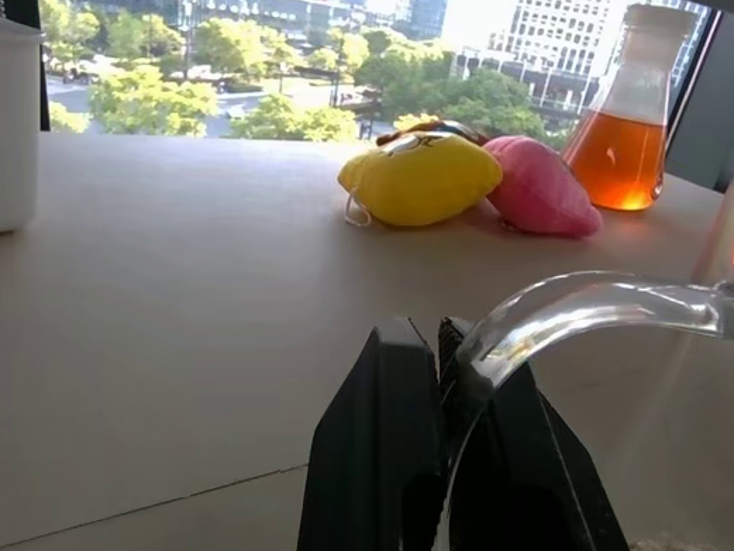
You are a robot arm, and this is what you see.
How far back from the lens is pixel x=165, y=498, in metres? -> Approx. 0.154 metres.
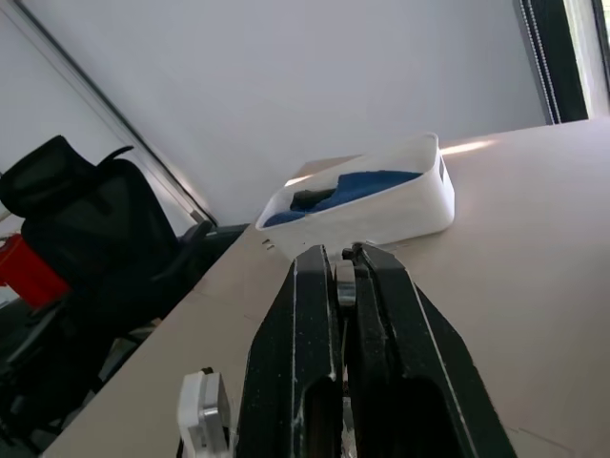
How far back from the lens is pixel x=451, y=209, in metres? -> Approx. 0.421 metres.
